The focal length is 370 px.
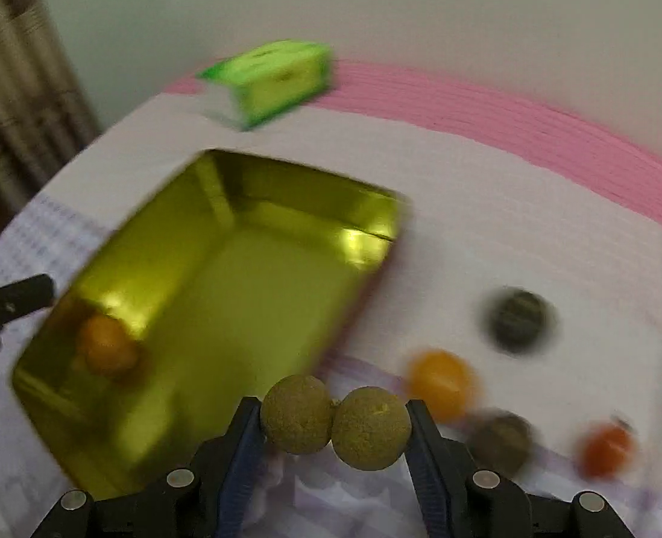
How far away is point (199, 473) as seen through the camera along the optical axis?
7.5 cm

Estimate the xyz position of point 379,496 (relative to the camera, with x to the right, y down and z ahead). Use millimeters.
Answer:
(25, 114, 161)

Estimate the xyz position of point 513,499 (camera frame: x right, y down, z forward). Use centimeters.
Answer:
(4.0, 4.9, 6.2)

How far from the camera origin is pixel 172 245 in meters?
0.29

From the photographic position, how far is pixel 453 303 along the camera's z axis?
22.8cm

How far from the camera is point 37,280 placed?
15.7 centimetres

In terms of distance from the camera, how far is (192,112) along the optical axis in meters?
0.45

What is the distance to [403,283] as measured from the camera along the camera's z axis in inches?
9.50

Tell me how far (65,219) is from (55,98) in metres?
0.90

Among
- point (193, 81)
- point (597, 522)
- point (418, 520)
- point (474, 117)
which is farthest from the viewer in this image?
point (193, 81)

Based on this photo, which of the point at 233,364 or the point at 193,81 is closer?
the point at 233,364

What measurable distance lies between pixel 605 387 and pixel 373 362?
0.501 ft

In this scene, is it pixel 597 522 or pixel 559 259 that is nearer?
pixel 597 522

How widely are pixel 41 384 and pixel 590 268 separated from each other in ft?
1.35

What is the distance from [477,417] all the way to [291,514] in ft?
0.37

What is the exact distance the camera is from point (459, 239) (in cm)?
26.0

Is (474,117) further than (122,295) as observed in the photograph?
Yes

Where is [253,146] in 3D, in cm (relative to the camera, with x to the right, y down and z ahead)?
(-8.0, -12.9, 36.7)

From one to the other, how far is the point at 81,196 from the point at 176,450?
1.119 feet

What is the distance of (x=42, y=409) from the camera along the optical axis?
0.18 m

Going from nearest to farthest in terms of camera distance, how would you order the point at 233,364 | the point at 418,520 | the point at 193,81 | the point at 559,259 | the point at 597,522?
1. the point at 597,522
2. the point at 418,520
3. the point at 233,364
4. the point at 559,259
5. the point at 193,81

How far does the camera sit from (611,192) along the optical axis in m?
0.28

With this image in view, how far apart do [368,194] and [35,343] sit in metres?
0.25
